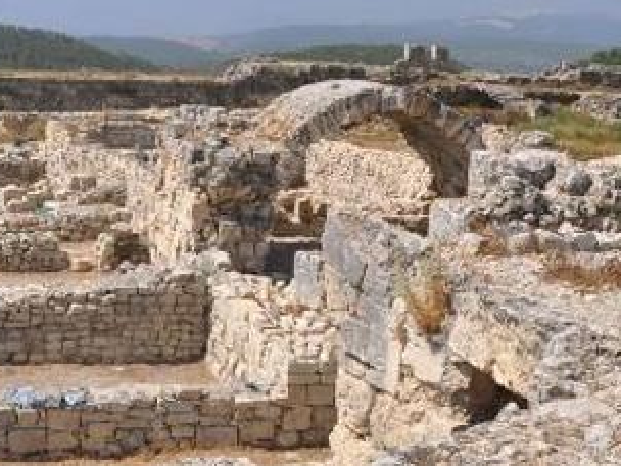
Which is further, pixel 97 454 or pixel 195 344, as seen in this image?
pixel 195 344

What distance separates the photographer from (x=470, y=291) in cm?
626

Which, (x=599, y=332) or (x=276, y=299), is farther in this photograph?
(x=276, y=299)

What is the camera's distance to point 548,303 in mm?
6435

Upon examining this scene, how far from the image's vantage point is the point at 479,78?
39.6 m

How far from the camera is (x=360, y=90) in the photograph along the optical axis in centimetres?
1620

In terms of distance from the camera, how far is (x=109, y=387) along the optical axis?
11879 millimetres

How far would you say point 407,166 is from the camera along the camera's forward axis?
1972cm

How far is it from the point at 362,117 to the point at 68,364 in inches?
208

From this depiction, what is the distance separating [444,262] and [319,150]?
16.9 meters

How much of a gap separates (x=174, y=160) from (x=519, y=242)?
357 inches

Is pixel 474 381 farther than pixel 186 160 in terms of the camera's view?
No

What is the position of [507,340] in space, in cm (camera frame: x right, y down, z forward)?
(87, 48, 589)

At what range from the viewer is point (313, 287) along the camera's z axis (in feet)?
38.8

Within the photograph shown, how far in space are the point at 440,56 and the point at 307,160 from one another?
1937 cm

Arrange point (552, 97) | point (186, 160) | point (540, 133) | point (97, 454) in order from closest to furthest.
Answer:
point (97, 454) < point (186, 160) < point (540, 133) < point (552, 97)

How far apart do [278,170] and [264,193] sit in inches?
15.3

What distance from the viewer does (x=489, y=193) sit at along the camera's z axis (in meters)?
8.93

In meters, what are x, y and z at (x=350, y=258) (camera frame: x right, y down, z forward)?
(0.22, 0.14, 7.28)

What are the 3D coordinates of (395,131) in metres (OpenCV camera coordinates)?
(1.66, -1.98, 25.80)

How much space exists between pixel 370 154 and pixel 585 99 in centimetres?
1543

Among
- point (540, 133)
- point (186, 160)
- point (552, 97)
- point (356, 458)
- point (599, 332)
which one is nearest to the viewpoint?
point (599, 332)

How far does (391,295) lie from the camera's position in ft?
22.4
